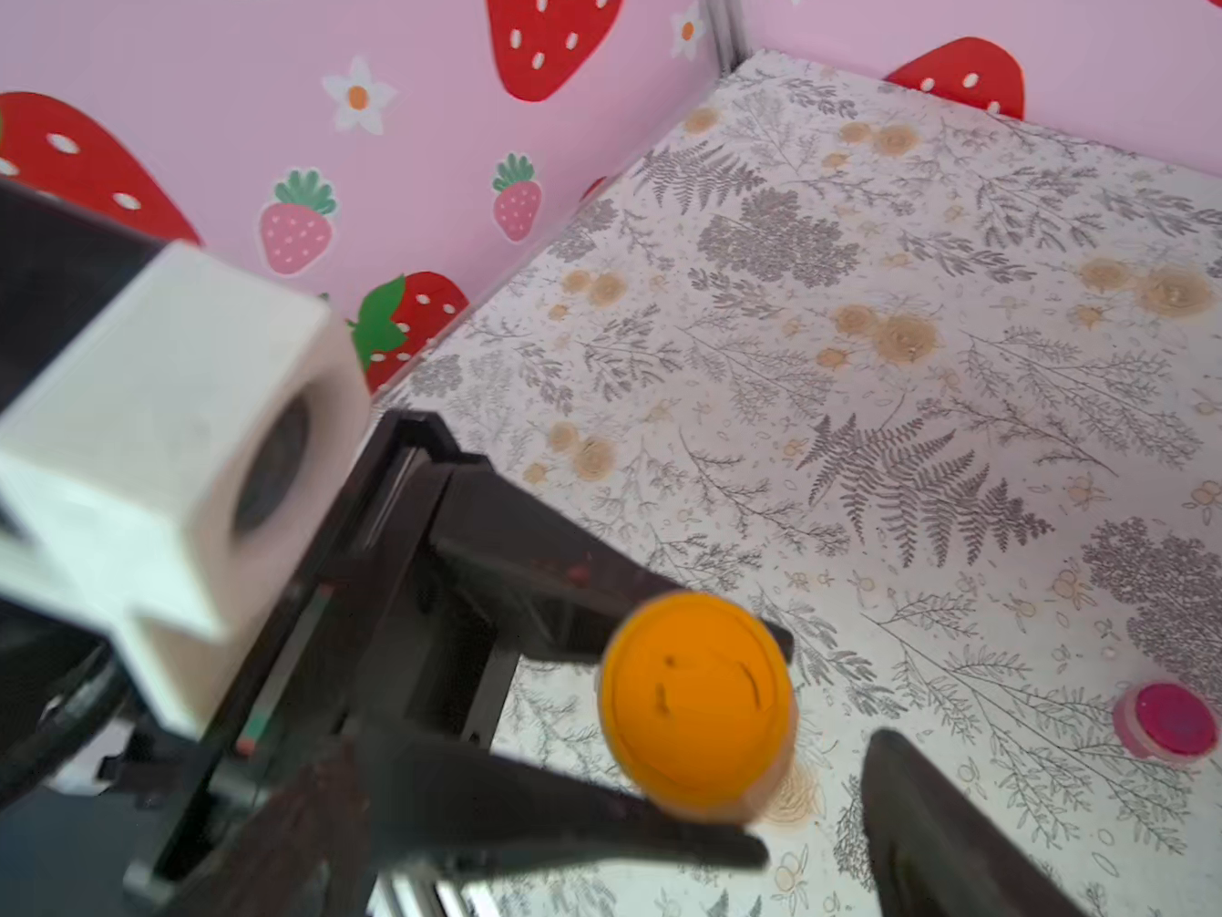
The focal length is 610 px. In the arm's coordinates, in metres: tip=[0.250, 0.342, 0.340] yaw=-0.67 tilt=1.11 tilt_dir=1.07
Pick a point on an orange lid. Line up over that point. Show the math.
Orange lid: pixel (697, 708)
Going straight down, the gripper lands at: (618, 777)
Gap right in the picture ≈ 0.014 m
Gap up in the picture ≈ 0.008 m
Picture right, in the arm's axes = (cos(yaw), sin(yaw)) = (cos(-0.67), sin(-0.67)) = (0.784, -0.621)
Picture up, in the arm's axes = (-sin(yaw), cos(yaw)) = (0.621, 0.784)
Move = gap right × picture right + gap up × picture up = 0.014 × (0.784, -0.621) + 0.008 × (0.621, 0.784) = (0.016, -0.002) m
Target = tip + move = (0.250, 0.342) + (0.016, -0.002) = (0.266, 0.340) m
Distance to move = √(0.016² + (-0.002)²) = 0.016 m
Lined up before moving (within 0.02 m)? 0.016 < 0.02, so yes
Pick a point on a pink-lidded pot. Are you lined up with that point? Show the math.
Pink-lidded pot: pixel (1171, 723)
Going straight down, the gripper lands at: (618, 777)
Gap right in the picture ≈ 0.185 m
Gap up in the picture ≈ 0.048 m
Picture right, in the arm's axes = (cos(yaw), sin(yaw)) = (cos(-0.67), sin(-0.67)) = (0.784, -0.621)
Picture up, in the arm's axes = (-sin(yaw), cos(yaw)) = (0.621, 0.784)
Move = gap right × picture right + gap up × picture up = 0.185 × (0.784, -0.621) + 0.048 × (0.621, 0.784) = (0.175, -0.077) m
Target = tip + move = (0.250, 0.342) + (0.175, -0.077) = (0.425, 0.265) m
Distance to move = √(0.175² + (-0.077)²) = 0.191 m
Lined up (within 0.02 m)? 0.191 ≥ 0.02, so no
